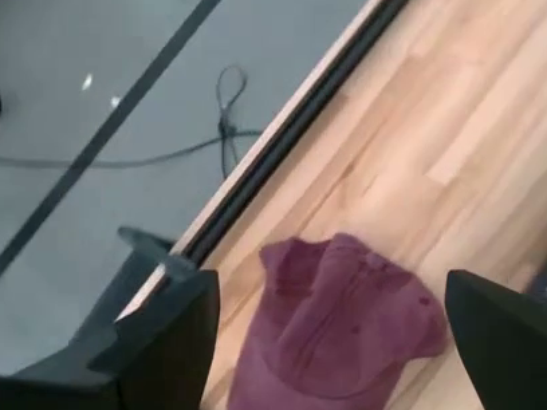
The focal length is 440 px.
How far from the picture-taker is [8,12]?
7.010 feet

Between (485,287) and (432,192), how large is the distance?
0.346 metres

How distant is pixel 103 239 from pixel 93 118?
518 millimetres

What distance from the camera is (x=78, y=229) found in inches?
66.02

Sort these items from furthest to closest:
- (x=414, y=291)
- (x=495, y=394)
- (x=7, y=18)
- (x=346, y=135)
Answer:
(x=7, y=18) > (x=346, y=135) > (x=414, y=291) > (x=495, y=394)

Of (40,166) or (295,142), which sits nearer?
(295,142)

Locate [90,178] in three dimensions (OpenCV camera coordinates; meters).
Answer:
(-0.708, -0.100, 1.727)

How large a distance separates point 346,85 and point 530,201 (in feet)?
0.720

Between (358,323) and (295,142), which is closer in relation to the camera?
(358,323)

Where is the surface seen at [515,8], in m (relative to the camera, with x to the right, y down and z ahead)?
(0.251, -0.203, 0.438)

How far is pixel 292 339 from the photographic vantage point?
36.3cm

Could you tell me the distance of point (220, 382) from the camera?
432mm

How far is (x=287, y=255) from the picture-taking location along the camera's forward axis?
1.352 ft

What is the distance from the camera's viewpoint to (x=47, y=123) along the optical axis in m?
1.876

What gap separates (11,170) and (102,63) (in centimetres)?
57.8

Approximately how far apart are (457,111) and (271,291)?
257 mm

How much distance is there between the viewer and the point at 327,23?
157.2 cm

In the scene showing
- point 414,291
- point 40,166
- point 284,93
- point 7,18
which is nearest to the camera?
point 414,291

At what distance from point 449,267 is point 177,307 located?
364 mm

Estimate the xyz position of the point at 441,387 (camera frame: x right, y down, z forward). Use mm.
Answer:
(150, 163, 372)

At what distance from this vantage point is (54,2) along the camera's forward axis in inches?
81.08

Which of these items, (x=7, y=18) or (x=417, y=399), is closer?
(x=417, y=399)

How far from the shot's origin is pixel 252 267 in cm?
45.2
